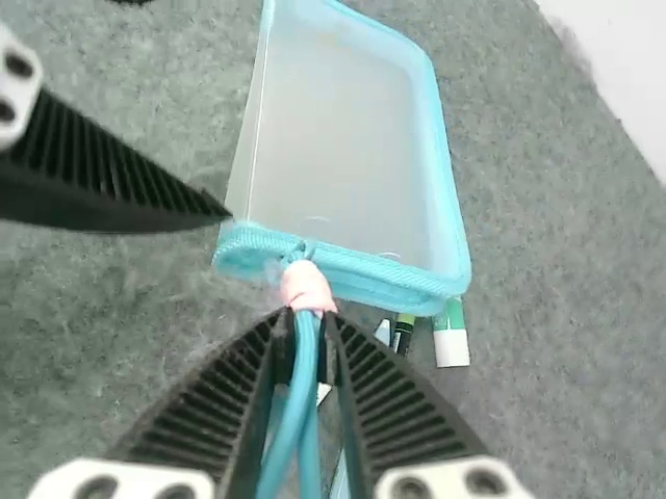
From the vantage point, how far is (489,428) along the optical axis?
0.960ft

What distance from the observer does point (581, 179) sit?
379 millimetres

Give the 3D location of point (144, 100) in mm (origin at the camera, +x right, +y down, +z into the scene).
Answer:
(-115, -87, 273)

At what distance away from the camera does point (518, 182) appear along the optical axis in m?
0.35

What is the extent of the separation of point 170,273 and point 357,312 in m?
0.11

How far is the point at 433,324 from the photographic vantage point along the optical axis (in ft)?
0.96

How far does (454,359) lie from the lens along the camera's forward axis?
28.0 centimetres

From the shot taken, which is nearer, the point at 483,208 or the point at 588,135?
the point at 483,208

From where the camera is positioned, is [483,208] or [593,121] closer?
[483,208]

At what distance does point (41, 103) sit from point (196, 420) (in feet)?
0.27

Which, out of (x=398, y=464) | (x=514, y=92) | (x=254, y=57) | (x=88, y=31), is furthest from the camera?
(x=514, y=92)

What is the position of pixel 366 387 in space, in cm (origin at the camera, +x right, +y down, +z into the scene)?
(0.5, 3.0, 10.1)

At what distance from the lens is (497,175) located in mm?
350

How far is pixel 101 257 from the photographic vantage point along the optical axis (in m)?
0.24

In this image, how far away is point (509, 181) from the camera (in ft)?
1.16

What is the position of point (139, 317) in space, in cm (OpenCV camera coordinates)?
(-10.5, 3.5, 24.3)

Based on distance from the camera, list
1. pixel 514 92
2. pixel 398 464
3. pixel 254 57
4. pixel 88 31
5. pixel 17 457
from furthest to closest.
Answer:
pixel 514 92 → pixel 254 57 → pixel 88 31 → pixel 17 457 → pixel 398 464

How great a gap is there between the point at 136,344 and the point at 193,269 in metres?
0.05

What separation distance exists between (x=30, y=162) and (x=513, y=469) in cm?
29.9

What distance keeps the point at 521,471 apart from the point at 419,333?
0.348 feet

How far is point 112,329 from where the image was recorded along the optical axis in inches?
9.36

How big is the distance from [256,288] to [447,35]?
0.26 metres
